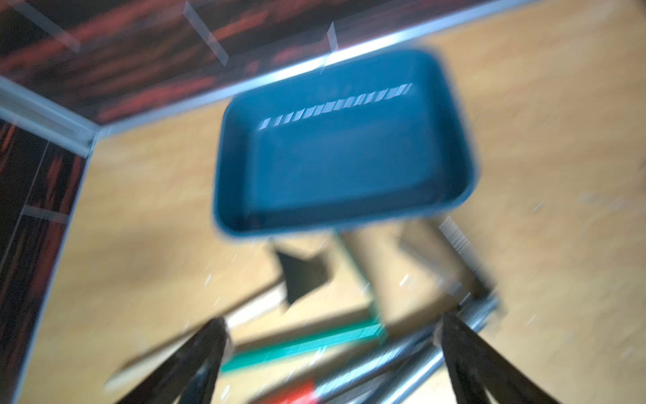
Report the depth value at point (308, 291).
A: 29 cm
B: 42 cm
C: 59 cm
A
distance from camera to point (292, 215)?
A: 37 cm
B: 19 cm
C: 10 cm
A
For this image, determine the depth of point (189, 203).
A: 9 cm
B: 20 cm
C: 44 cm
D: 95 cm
C
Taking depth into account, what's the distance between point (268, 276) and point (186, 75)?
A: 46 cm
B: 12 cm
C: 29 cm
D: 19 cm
A
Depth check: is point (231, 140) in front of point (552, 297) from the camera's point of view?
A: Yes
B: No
B
